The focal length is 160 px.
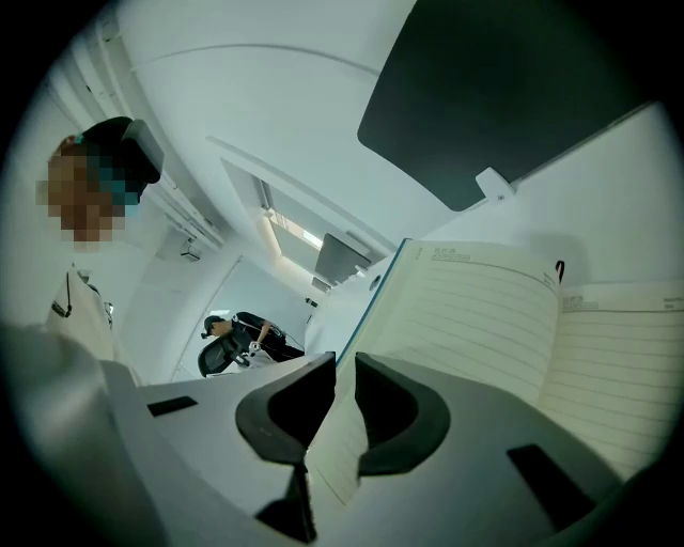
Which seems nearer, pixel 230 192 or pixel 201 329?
pixel 230 192

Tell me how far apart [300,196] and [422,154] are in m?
0.547

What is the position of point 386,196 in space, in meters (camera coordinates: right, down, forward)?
(0.126, -0.240, 0.459)

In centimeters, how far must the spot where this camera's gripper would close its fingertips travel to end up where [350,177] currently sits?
50.8

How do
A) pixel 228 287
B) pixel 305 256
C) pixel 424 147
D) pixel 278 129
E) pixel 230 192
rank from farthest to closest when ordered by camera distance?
pixel 228 287 → pixel 305 256 → pixel 230 192 → pixel 278 129 → pixel 424 147

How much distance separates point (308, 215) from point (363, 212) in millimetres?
683

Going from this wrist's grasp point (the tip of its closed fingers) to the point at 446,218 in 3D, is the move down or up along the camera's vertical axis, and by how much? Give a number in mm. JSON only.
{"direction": "up", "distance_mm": 213}

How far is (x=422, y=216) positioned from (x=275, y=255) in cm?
242.5

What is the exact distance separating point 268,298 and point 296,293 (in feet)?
1.580

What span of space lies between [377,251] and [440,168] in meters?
0.493

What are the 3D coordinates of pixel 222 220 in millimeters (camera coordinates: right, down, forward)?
(-2207, -972, 2433)

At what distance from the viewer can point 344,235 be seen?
734 mm

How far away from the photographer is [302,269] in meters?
2.698

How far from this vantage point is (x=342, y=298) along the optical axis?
907mm

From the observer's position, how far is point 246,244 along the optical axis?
2537 millimetres

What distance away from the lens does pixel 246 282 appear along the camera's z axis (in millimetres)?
2495

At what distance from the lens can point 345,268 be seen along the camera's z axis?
902 mm

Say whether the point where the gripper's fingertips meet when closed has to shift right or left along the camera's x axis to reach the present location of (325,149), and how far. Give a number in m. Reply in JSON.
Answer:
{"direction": "left", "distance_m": 0.052}

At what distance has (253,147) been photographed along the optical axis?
1.706 feet

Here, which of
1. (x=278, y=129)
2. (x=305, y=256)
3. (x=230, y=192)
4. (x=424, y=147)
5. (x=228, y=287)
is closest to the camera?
(x=424, y=147)

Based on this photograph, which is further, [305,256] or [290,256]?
[290,256]

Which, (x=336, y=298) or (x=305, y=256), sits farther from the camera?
(x=305, y=256)

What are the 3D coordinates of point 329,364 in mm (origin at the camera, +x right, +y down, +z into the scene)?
(-10, 58, 96)

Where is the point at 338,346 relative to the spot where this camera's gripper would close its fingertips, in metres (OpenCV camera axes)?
(-0.017, 0.192, 0.413)

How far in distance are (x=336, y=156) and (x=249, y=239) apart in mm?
2574

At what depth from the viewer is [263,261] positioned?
2.585 meters

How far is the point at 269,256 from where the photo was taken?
102.46 inches
